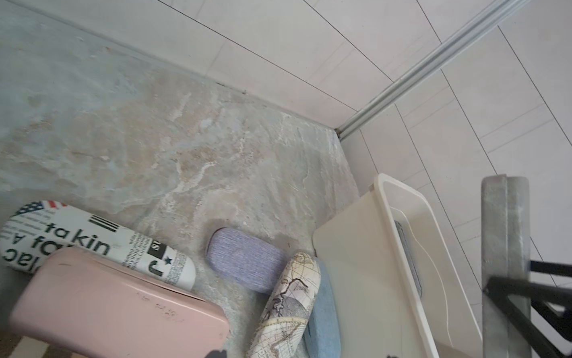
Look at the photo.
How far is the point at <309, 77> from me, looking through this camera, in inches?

24.2

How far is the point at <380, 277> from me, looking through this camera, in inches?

14.6

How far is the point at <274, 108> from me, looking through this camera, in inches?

24.2

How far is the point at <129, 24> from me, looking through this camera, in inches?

16.8

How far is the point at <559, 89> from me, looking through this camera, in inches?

19.7

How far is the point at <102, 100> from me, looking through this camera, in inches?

14.2

